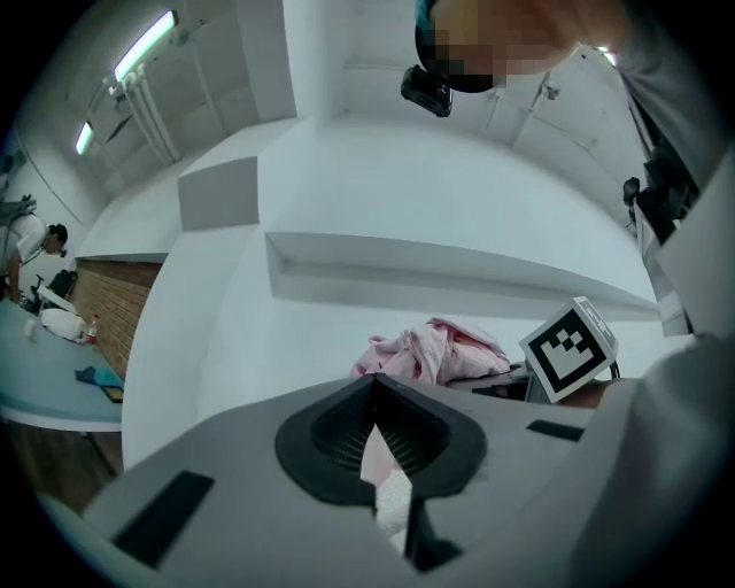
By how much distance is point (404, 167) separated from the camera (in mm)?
653

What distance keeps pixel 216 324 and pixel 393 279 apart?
51.9cm

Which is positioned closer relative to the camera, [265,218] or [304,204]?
[265,218]

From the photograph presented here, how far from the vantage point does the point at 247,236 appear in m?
0.42

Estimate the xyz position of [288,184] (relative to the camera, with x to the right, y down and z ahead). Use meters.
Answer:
(-0.302, -0.400, 0.550)

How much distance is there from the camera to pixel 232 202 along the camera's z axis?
412 mm

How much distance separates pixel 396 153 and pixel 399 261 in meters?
0.61

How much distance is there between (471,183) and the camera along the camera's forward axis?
2.085 feet

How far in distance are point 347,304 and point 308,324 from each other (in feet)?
0.45

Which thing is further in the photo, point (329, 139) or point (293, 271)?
point (329, 139)

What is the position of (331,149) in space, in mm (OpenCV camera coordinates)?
(-196, -718, 721)

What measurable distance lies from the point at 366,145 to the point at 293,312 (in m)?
0.90

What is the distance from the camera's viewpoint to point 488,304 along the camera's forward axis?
0.55m

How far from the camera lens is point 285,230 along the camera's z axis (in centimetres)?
46.4

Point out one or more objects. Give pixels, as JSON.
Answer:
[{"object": "pink garment", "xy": [432, 351]}]

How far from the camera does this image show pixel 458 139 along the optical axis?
3.089 feet

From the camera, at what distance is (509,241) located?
0.48 metres

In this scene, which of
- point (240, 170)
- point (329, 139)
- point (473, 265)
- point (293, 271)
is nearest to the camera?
point (240, 170)
